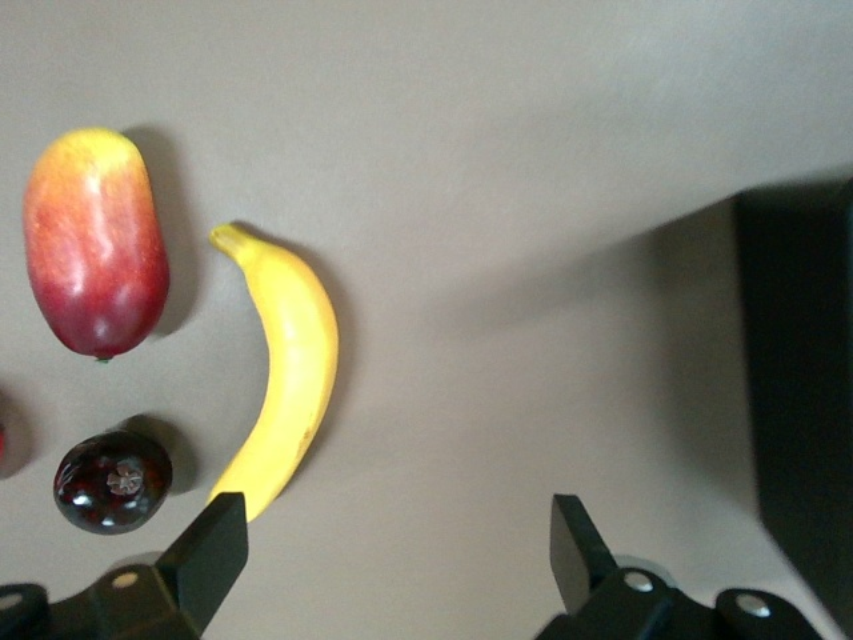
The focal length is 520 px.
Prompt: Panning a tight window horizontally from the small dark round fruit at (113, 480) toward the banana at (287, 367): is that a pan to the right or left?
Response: right

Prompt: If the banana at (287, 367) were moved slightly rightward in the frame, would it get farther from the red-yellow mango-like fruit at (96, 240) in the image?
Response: yes

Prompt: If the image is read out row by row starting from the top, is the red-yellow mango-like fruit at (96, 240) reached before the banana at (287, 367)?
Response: yes

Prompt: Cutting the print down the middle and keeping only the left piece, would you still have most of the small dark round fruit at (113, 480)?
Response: yes

